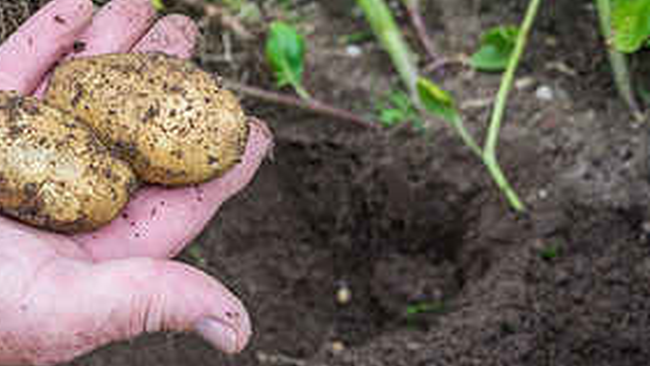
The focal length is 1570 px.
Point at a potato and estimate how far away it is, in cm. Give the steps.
Location: (156, 114)
Edge pixels: (54, 72), (244, 149)
Span in pixels = √((244 − 54)² + (149 − 72)²) = 205 px
Actual span ≈ 7.8 cm
Depth = focal length × actual span ÷ span in pixels = 1570 × 7.8 ÷ 205 = 59.7 cm
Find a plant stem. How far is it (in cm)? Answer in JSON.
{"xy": [516, 61], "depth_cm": 84.6}
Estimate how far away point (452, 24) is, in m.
0.911
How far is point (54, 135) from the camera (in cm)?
57.7
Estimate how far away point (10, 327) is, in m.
0.514
